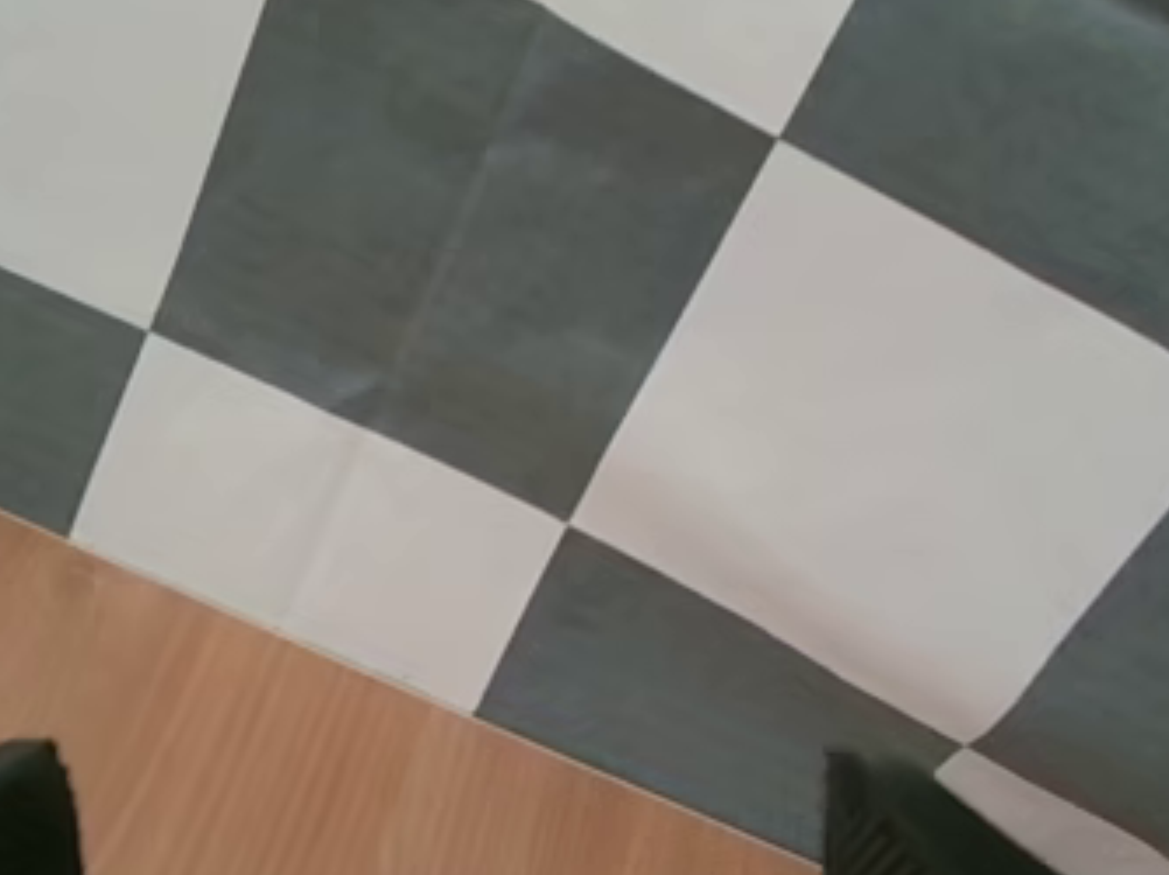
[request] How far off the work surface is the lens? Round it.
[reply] 39 centimetres.
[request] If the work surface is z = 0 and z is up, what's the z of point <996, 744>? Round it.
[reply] 9 centimetres.
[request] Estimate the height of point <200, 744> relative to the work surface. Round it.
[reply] 0 centimetres.
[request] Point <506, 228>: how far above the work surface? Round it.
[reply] 16 centimetres.
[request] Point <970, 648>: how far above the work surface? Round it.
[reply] 12 centimetres.
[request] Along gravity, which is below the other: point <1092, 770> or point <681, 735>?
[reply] Point <681, 735>.
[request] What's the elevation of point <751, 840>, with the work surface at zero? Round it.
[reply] 0 centimetres.
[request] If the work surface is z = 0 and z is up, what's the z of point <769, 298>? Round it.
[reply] 19 centimetres.
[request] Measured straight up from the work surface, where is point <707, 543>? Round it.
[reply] 10 centimetres.
